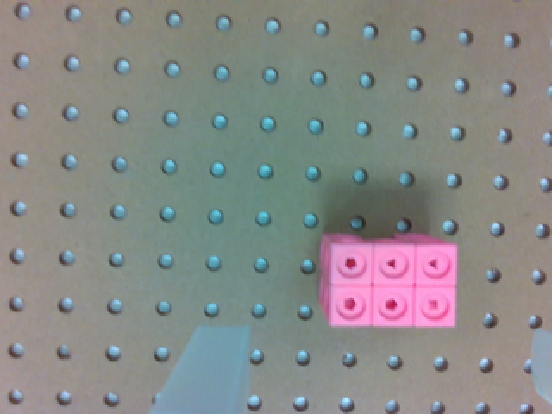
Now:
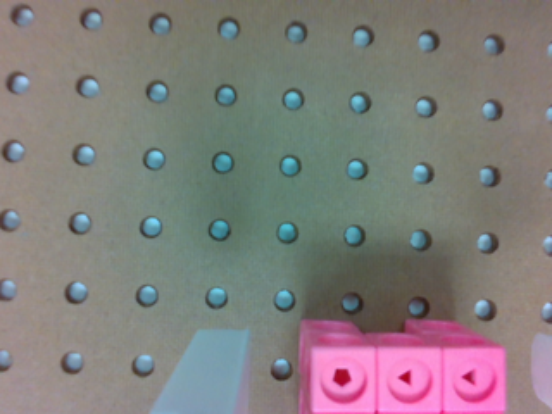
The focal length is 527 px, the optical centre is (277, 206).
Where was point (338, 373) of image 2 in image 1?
[348, 260]
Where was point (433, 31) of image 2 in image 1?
[421, 27]
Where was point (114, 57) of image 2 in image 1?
[192, 47]
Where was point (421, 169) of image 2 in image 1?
[409, 129]
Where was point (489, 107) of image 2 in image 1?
[459, 84]
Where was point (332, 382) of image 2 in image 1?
[344, 266]
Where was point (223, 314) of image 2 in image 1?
[268, 230]
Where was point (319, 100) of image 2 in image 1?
[337, 78]
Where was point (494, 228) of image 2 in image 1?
[459, 170]
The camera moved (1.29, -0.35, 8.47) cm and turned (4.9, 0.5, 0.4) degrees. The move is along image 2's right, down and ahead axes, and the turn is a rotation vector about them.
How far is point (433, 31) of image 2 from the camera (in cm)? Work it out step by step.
In image 1: (421, 27)
Lens distortion: small
Without the rotation = (421, 27) rotated by (-4.9, -0.5, -0.4) degrees = (412, 75)
Shift in y = 75 - 31 = 44 px
Pixels from centre = 75 - 206 = -131 px
Depth = (focal length · move down - pixels from centre · move ahead) / shift = (527 · (-0.35) - (-131) · 8.47) / 44 = (-184.45 - (-1109.57)) / 44 = 925.12 / 44 = 21.0 cm
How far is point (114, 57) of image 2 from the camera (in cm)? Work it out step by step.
In image 1: (192, 47)
Lens distortion: small
Without the rotation = (192, 47) rotated by (-4.9, -0.5, -0.4) degrees = (188, 95)
Shift in x = 188 - 114 = 74 px
Pixels from centre = 188 - 277 = -89 px
Depth = (focal length · move right - pixels from centre · move ahead) / shift = (527 · 1.29 - (-89) · 8.47) / 74 = (679.83 - (-753.83)) / 74 = 1433.66 / 74 = 19.4 cm
